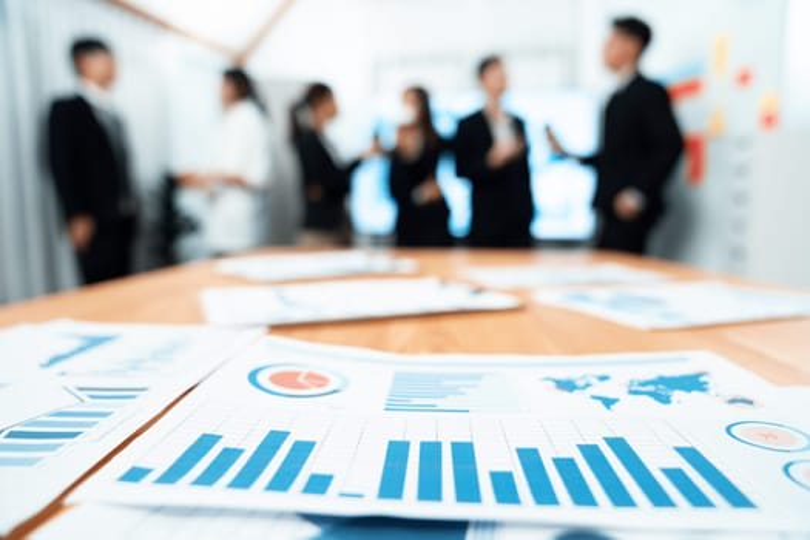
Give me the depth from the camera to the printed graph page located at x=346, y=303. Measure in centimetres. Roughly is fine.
I'd estimate 74 cm.
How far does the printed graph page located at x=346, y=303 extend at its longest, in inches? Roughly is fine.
12 in.
